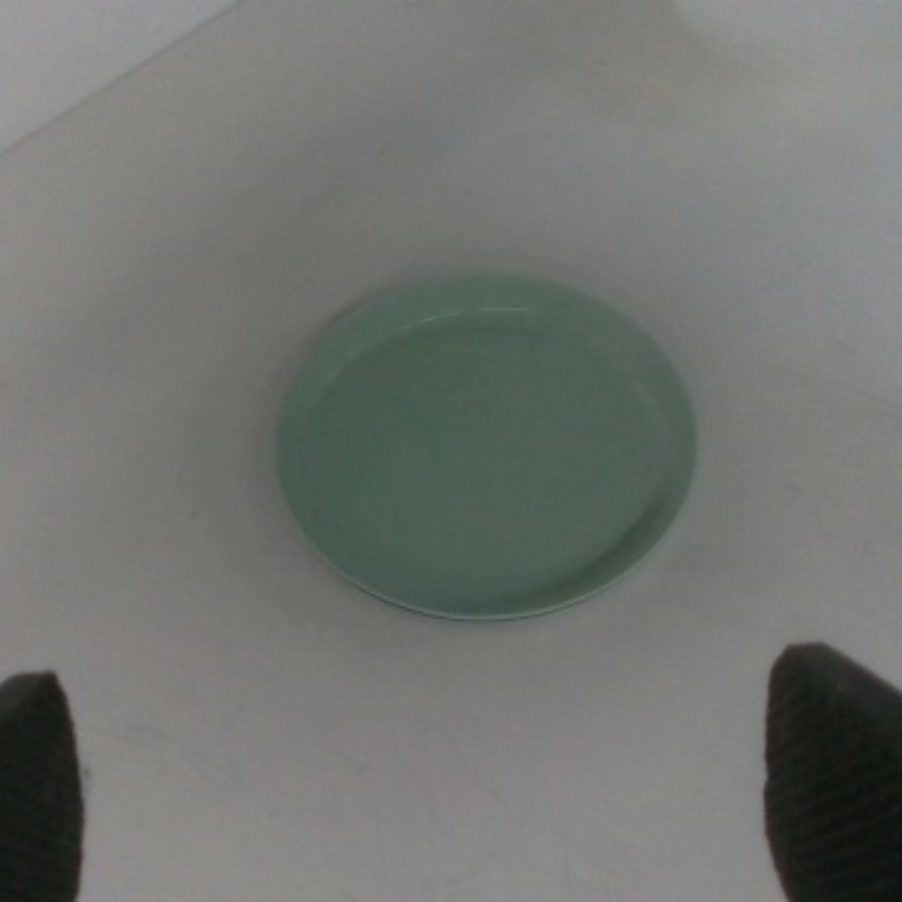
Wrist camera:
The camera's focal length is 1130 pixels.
distance from camera to the mint green bowl at column 484, row 429?
Answer: 53.6 cm
Determine whether the mint green bowl at column 484, row 429 is positioned to the right of the gripper in the frame. True or false?
Answer: true
